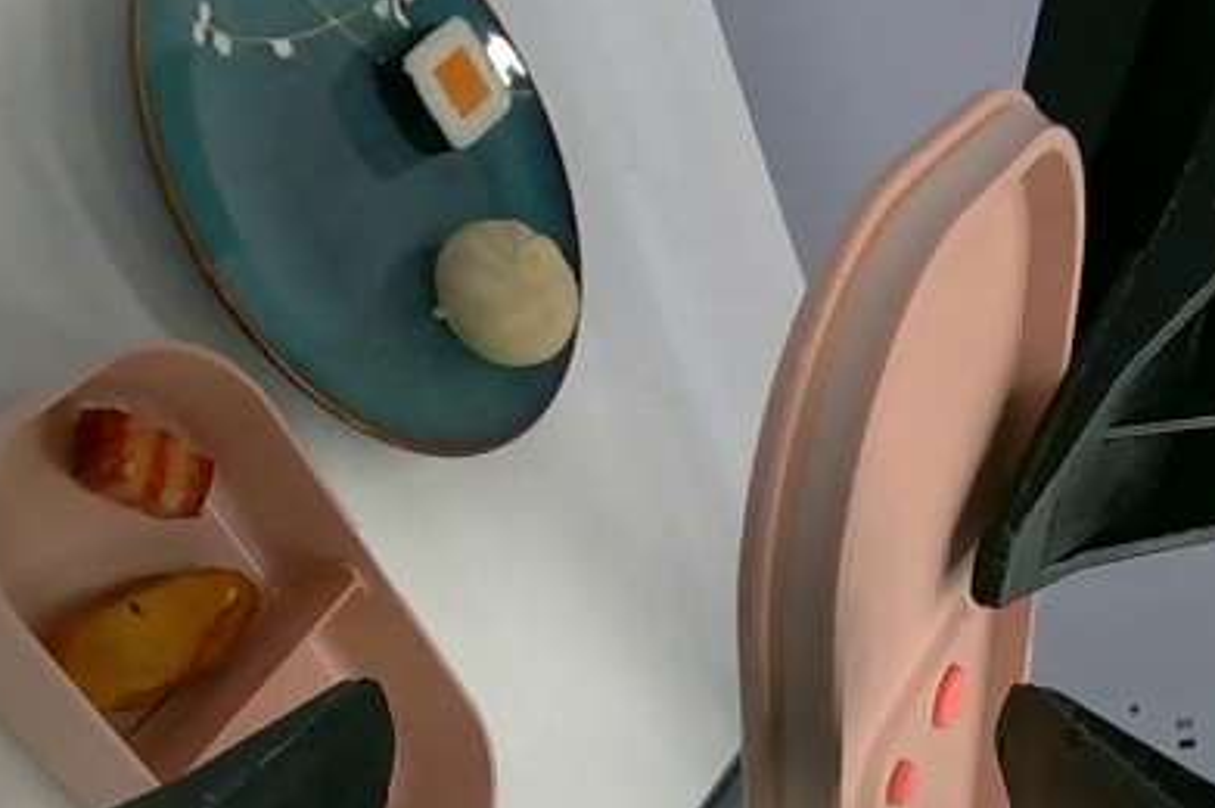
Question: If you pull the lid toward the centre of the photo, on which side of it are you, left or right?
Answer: left

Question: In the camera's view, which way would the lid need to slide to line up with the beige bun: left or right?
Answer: left

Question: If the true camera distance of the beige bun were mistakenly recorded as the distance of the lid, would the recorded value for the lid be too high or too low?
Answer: too high

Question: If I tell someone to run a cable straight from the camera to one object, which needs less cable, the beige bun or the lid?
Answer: the lid

